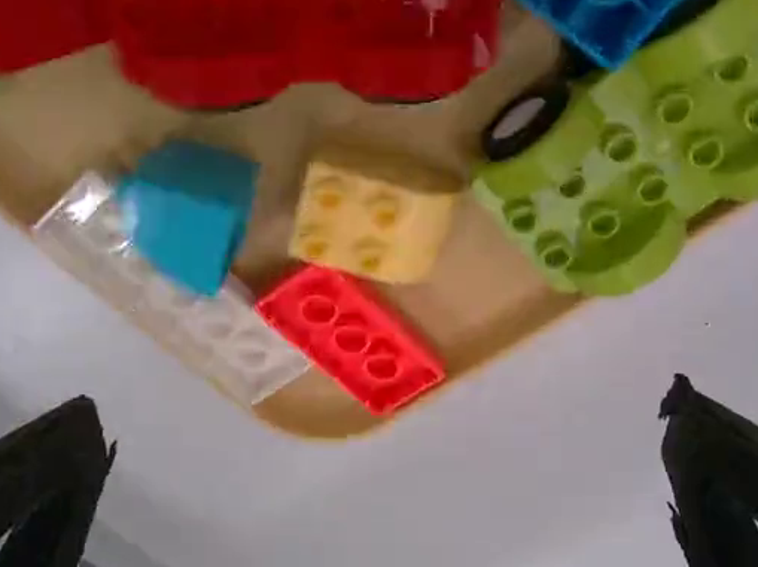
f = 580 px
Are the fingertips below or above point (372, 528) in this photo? above
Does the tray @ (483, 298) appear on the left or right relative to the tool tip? right
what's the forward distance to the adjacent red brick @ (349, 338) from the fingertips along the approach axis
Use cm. approx. 9 cm
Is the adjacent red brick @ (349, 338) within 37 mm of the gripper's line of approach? no
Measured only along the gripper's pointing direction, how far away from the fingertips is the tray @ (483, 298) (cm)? approx. 11 cm
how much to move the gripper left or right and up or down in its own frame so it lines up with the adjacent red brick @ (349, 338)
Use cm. left: 1 cm, then down: 6 cm
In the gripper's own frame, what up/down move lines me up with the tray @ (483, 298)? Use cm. down: 5 cm
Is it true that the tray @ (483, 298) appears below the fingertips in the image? no
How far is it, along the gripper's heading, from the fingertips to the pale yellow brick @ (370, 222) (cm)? approx. 8 cm
